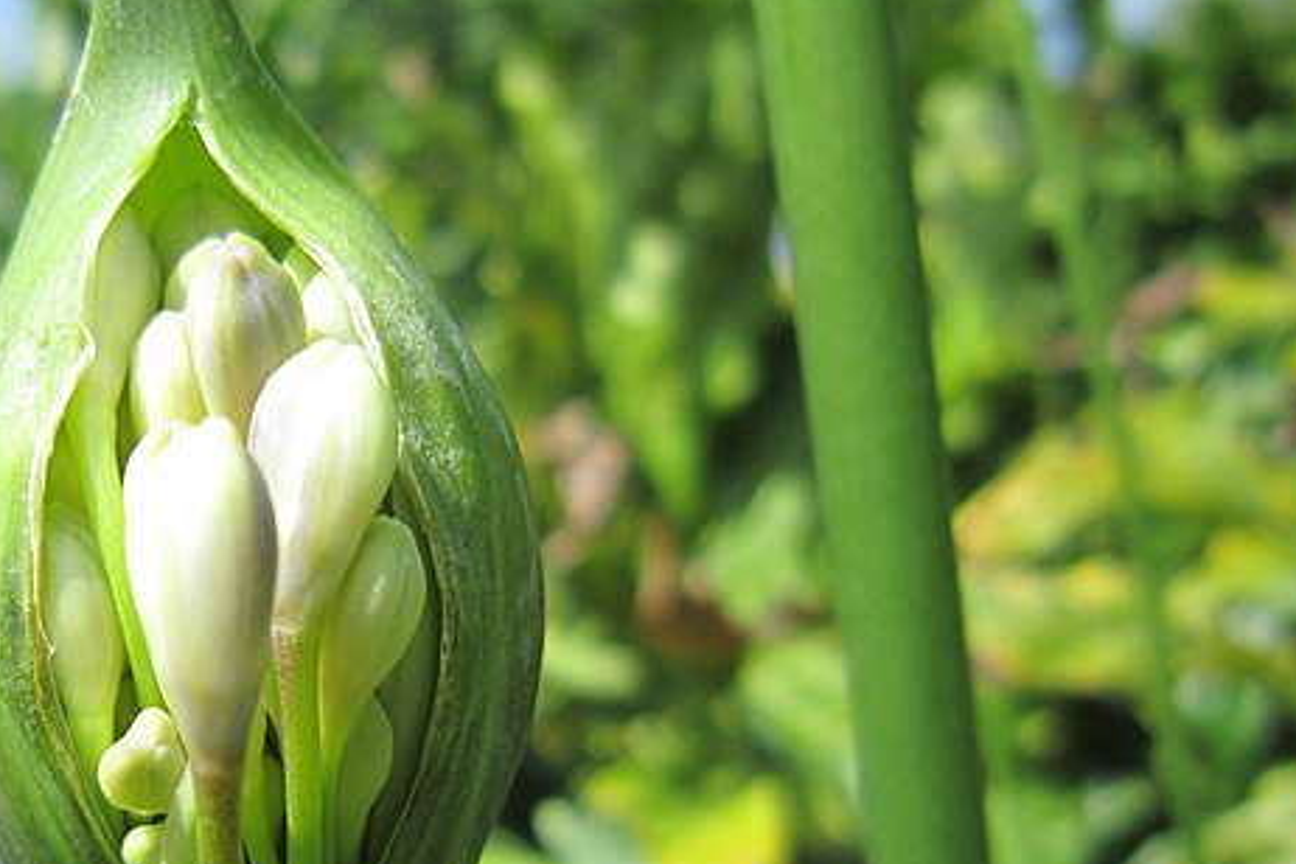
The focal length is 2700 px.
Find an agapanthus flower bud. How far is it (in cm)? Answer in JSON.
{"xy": [223, 554], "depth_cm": 16.7}
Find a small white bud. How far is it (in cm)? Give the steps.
Location: (203, 579)
Opposite edges: (189, 427), (220, 761)
Size in the image = sqrt((220 - 189)^2 + (761 - 427)^2) = 335 px
Real size: about 2.1 cm
Depth = focal length * real size / size in the image = 2700 * 2.1 / 335 = 16.9 cm
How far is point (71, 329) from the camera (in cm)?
17.3
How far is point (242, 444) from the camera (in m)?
0.172
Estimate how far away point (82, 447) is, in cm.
17.6
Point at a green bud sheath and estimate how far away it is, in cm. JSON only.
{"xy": [4, 444], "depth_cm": 17.5}
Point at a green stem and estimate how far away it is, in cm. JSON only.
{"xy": [304, 803], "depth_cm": 17.6}
